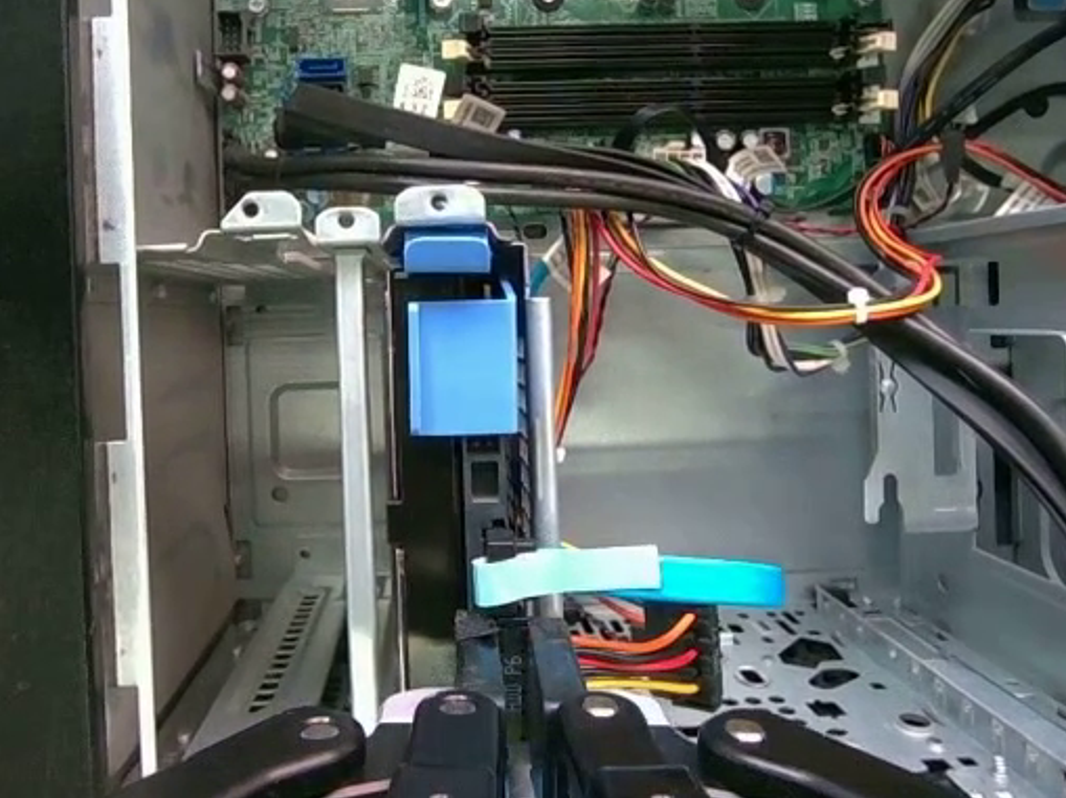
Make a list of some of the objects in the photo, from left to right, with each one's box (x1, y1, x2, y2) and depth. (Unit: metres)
- black memory slot: [469, 44, 842, 77]; 0.299 m
- black memory slot: [486, 21, 850, 44]; 0.303 m
- multicolored wire bundle: [572, 599, 699, 697]; 0.171 m

